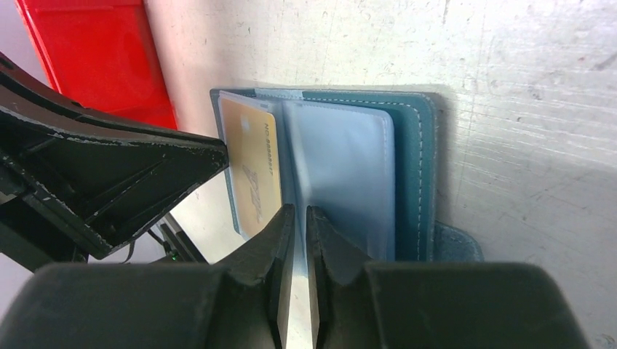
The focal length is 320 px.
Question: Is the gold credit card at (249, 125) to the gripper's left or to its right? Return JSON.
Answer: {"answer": "left"}

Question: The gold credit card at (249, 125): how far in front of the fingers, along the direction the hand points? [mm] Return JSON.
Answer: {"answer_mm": 36}

